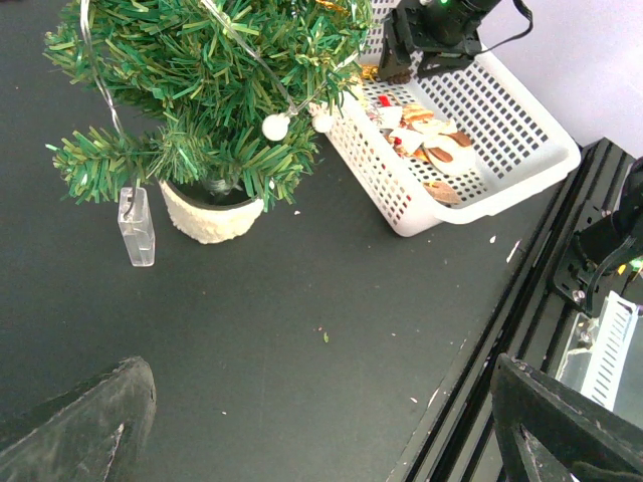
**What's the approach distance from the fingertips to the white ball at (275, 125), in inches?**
6.6 inches

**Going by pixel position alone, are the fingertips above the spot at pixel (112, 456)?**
Yep

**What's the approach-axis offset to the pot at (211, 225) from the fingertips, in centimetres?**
24.3 centimetres

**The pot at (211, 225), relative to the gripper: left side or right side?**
Left

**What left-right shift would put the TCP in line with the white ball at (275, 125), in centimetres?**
Left by 3.1 centimetres

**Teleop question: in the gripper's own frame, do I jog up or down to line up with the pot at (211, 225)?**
Down

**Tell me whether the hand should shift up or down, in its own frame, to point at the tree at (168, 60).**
Up

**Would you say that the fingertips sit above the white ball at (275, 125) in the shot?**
Nope

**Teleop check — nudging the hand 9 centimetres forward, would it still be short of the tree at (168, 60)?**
Yep

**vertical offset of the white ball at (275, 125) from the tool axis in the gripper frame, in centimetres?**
Up by 3.4 centimetres

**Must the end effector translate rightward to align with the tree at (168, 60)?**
Nope

